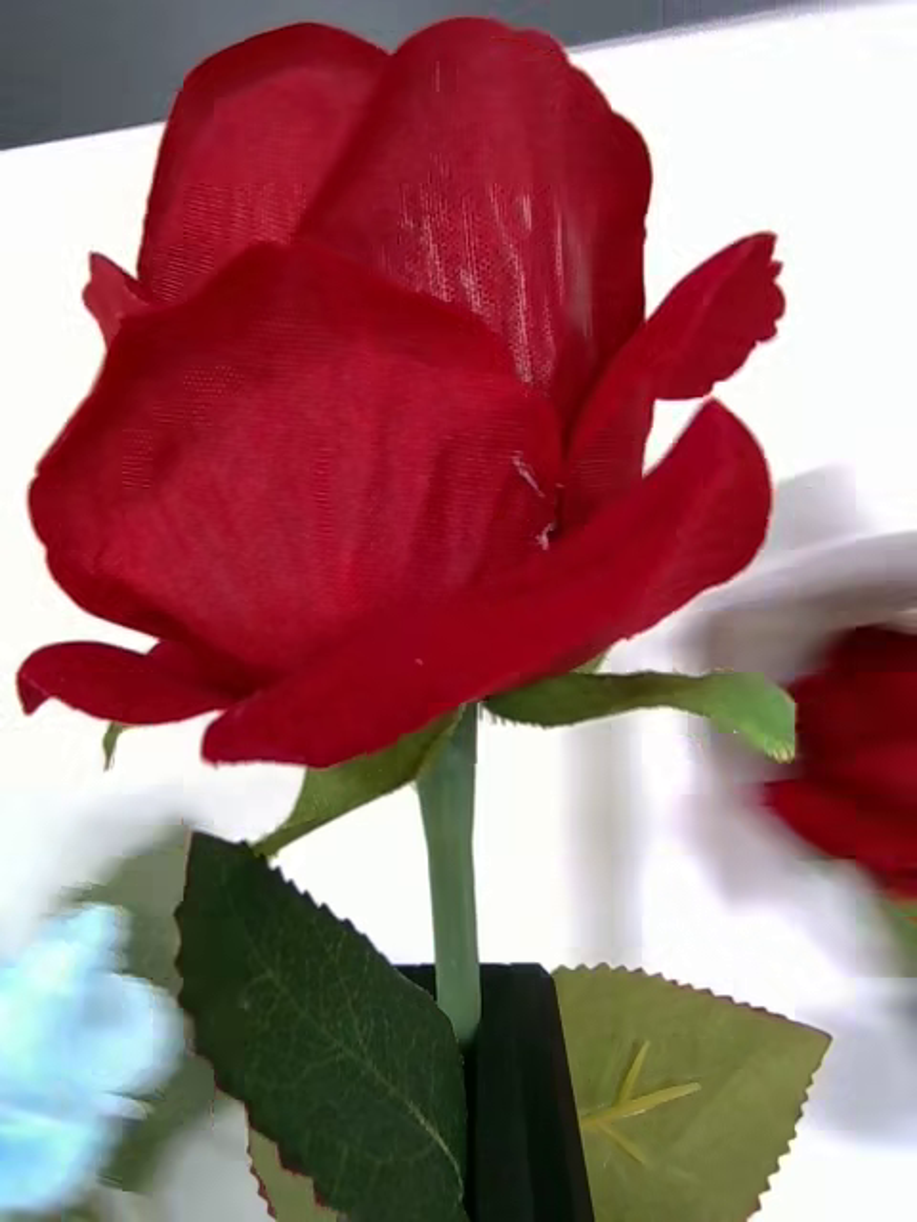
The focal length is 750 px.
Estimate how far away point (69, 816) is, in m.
0.274
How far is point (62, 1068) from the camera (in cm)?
21.4
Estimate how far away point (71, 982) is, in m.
0.223
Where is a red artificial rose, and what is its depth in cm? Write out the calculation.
Location: (854, 778)
Opposite edges: (840, 636), (840, 858)
Apparent size = 858 - 636 = 222 px
Real size ≈ 6.3 cm
Distance from the camera = focal length × real size / apparent size = 750 × 6.3 / 222 = 21.3 cm
